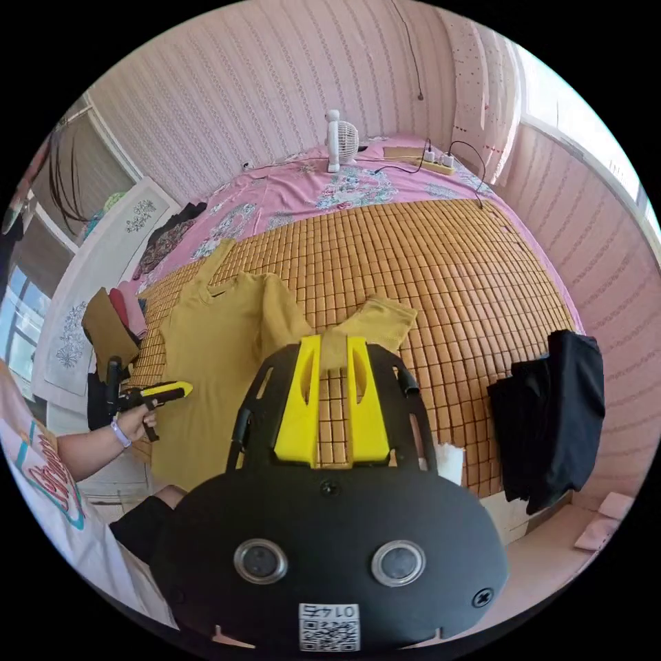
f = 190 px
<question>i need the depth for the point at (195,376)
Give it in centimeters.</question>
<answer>Roughly 42.3 cm</answer>
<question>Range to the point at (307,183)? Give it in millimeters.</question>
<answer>Roughly 697 mm</answer>
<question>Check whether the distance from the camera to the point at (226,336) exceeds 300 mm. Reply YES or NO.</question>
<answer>YES</answer>
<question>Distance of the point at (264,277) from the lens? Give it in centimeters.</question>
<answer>Roughly 49.3 cm</answer>
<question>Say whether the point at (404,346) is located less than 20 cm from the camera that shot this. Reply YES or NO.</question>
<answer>NO</answer>
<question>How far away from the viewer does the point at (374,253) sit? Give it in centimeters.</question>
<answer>Roughly 44.4 cm</answer>
